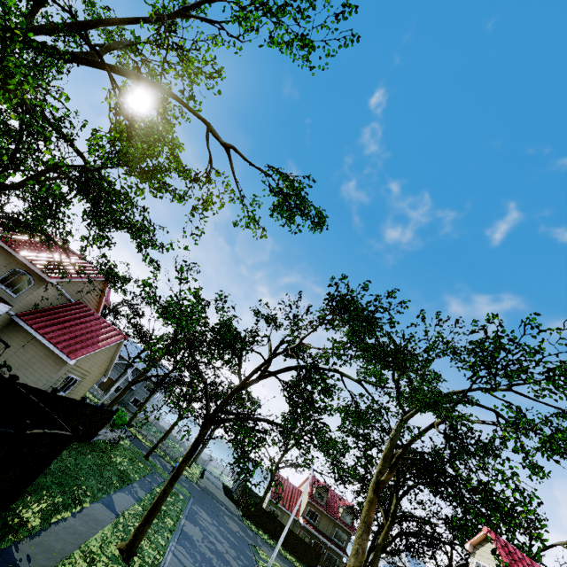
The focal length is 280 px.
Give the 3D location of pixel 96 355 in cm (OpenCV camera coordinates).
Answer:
(-1413, 544, 2138)

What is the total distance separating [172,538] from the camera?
51.7 ft

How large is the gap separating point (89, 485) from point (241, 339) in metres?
10.0

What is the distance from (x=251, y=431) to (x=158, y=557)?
23.3 feet

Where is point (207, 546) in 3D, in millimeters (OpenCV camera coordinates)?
(-4930, 17098, 18453)

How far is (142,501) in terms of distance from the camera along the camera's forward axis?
16922 mm

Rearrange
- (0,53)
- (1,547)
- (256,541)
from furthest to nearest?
(256,541) → (0,53) → (1,547)

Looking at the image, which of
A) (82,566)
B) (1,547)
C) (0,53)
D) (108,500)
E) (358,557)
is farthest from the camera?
(358,557)

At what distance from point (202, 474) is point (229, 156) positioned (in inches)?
1967

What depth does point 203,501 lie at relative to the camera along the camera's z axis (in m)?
29.1

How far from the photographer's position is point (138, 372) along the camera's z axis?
51.7 metres

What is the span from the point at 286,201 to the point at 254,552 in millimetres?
30421

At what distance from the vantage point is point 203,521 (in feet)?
74.9

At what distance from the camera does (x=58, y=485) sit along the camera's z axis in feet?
38.9

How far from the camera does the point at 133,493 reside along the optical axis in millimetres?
17234

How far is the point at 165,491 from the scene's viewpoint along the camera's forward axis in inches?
472

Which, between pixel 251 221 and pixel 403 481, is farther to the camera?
pixel 403 481

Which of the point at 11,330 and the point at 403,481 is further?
the point at 403,481

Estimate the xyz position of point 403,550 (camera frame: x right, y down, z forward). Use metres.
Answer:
(13.12, 29.19, 30.98)

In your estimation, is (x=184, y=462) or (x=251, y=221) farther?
(x=251, y=221)

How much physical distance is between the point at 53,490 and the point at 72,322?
13.1 metres

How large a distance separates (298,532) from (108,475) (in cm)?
3650

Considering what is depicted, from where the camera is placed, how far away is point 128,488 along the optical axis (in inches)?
685
